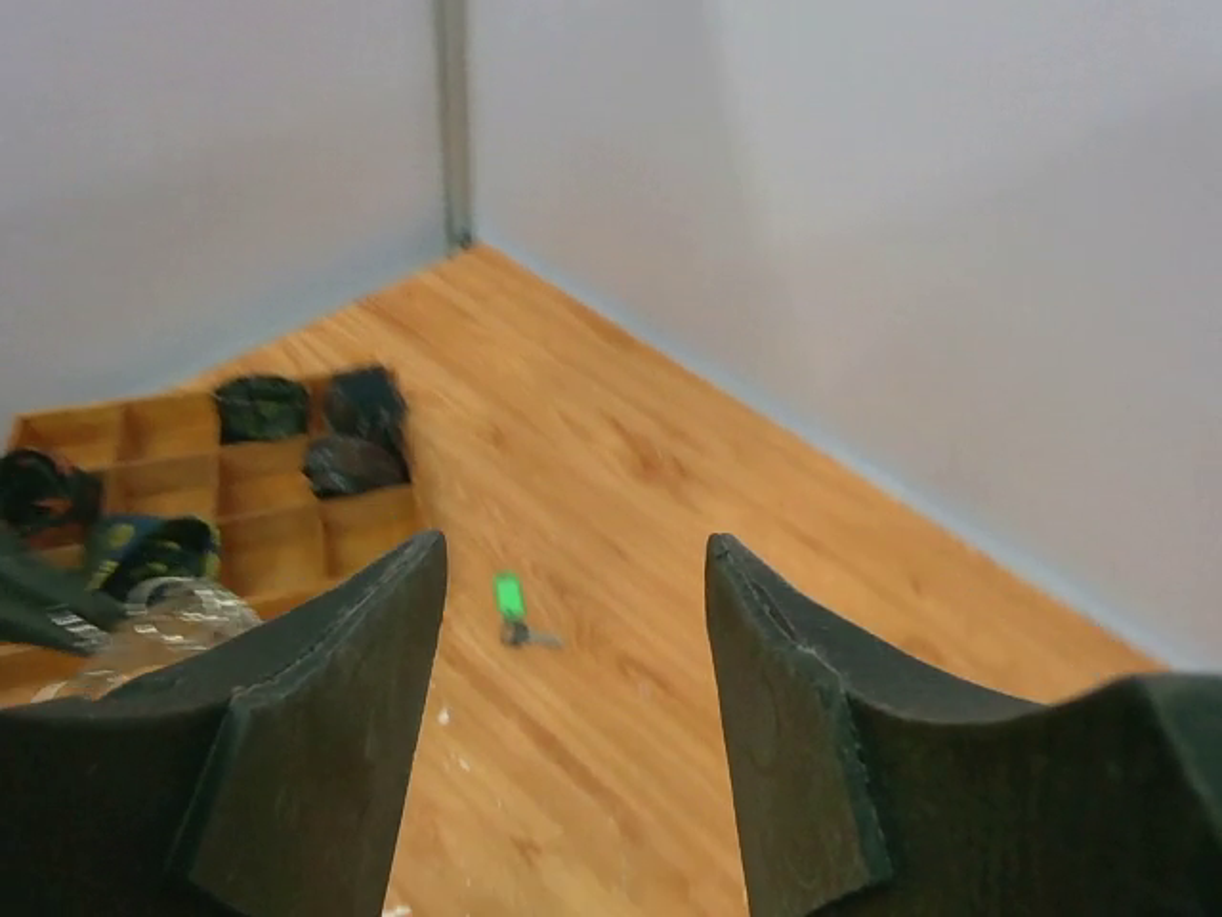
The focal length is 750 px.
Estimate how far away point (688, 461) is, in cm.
78.4
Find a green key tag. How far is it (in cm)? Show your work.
Location: (510, 602)
Endpoints: (507, 574), (513, 622)
Size in pixels = √((513 − 507)² + (622 − 574)²) = 48 px
True size ≈ 4.4 cm
Distance = focal length × true size ÷ size in pixels = 750 × 4.4 ÷ 48 = 68.8 cm
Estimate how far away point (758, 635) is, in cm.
9.7
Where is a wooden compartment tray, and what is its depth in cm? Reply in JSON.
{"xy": [291, 543], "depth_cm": 65.3}
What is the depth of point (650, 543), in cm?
70.6
